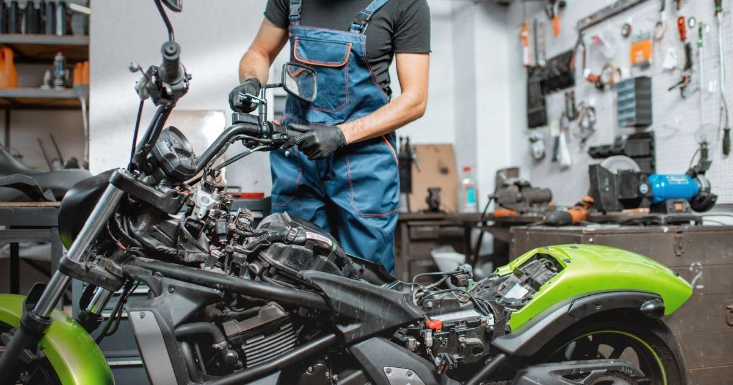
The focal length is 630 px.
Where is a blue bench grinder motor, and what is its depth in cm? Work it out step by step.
Pixel: (649, 187)
Edges: (590, 184), (717, 195)
Span in the image = √((717 − 590)² + (195 − 184)²) = 127 px
Actual span ≈ 41.5 cm
Depth = focal length × actual span ÷ span in the image = 630 × 41.5 ÷ 127 = 205.9 cm
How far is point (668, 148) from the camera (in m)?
2.582
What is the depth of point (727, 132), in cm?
223.1
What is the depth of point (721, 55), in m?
2.260
